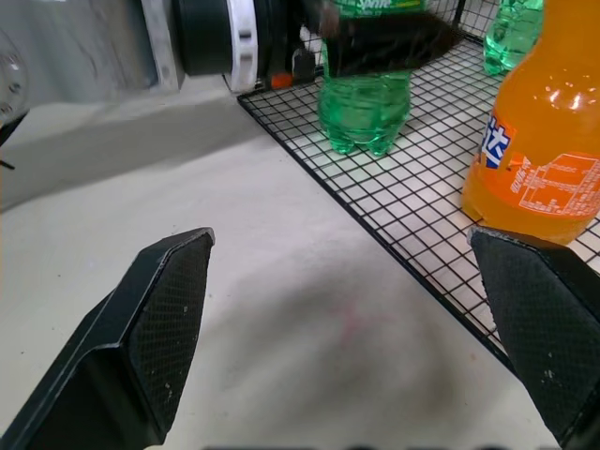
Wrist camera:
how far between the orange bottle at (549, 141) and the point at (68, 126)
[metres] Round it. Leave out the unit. 0.31
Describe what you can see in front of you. Two dark gripper fingers reach over a pale, slightly stained tabletop. Toward the back and right, a black wire grid holds plastic bottles, some green and one orange. Another robotic arm with a gripper extends in from the upper left.
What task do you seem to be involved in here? It looks like a task of handling drink bottles on a wire rack, with another robot arm also reaching toward them.
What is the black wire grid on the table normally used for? A wire grid like that is normally used as a shelf or rack panel for holding or organizing items.
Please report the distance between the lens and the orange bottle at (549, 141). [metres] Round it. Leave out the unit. 0.15
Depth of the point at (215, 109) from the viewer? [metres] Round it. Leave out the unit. 0.30
